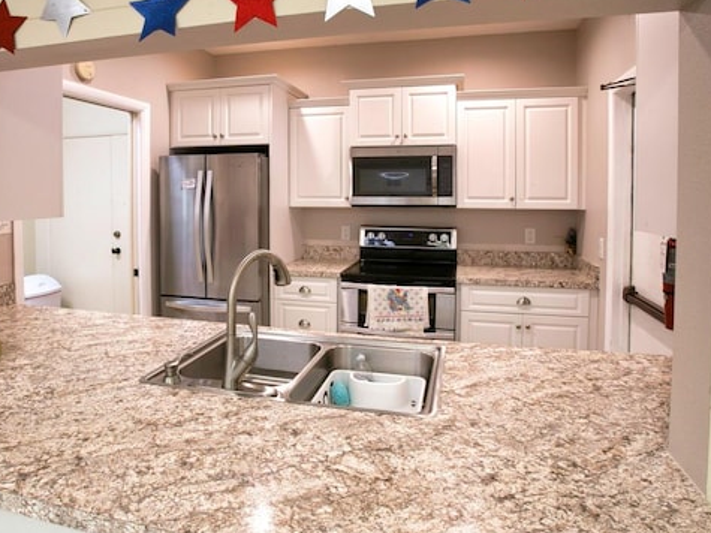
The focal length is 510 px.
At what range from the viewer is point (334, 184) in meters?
3.83

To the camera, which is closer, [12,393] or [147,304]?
[12,393]

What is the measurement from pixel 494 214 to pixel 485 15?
308cm

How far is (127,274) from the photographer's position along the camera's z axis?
4.35 metres

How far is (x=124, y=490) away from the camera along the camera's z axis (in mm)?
831

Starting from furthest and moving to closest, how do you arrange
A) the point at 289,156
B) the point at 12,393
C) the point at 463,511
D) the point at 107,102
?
1. the point at 289,156
2. the point at 107,102
3. the point at 12,393
4. the point at 463,511

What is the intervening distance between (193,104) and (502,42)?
7.61 ft

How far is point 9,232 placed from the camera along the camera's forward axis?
2244 mm

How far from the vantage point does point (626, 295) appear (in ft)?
9.39

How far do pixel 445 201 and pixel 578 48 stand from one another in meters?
1.44

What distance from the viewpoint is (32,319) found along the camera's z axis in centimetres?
194

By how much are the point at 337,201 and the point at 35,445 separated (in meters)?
3.04

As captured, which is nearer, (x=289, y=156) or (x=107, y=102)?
(x=107, y=102)

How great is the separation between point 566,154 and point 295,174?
6.22 feet

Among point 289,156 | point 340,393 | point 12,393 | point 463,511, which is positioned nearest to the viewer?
point 463,511

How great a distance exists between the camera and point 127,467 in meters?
0.90

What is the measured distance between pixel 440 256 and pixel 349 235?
76 centimetres

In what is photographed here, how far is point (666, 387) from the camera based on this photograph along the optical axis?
4.50ft

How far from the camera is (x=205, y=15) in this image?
102 centimetres

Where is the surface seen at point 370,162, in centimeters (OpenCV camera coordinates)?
(10, -74, 365)

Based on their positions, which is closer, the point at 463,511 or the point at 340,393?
the point at 463,511

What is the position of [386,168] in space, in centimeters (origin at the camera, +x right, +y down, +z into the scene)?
(21, -69, 363)

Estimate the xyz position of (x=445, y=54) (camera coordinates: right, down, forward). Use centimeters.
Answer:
(67, -162, 396)
